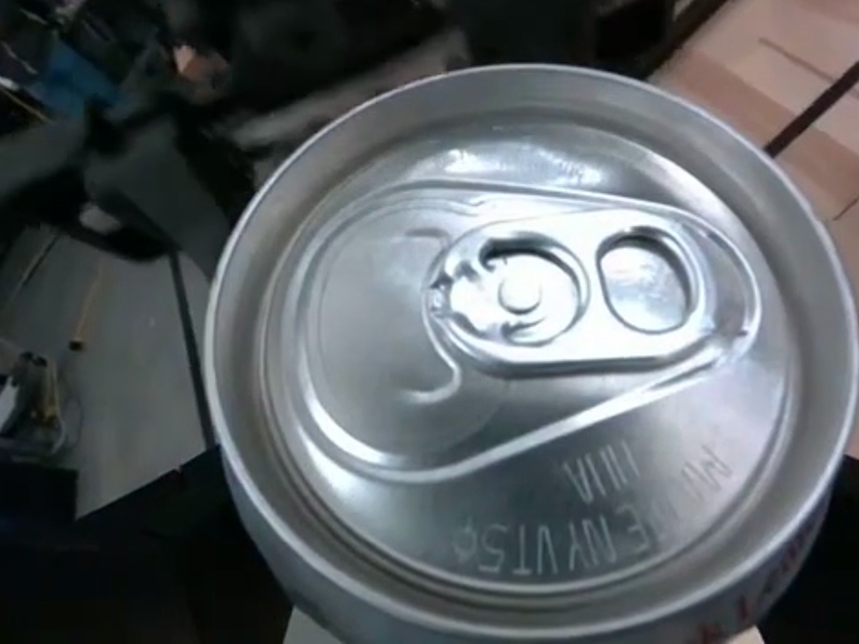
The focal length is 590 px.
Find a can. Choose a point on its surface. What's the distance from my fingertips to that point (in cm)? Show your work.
Where the fingertips would meet: at (508, 425), depth ≈ 11.0 cm
Can: at (531, 323), depth ≈ 6.5 cm
Forward = object depth - fingertip depth = 6.5 - 11.0 = -4.5 cm
Right of the fingertips ≈ -0.2 cm
Down from the fingertips ≈ -1.9 cm
Distance = √(forward² + right² + down²) = √((-4.5)² + (-0.2)² + (-1.9)²) = 4.9 cm
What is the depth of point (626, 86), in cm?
7.4
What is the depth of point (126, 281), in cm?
360.4
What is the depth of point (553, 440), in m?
0.062
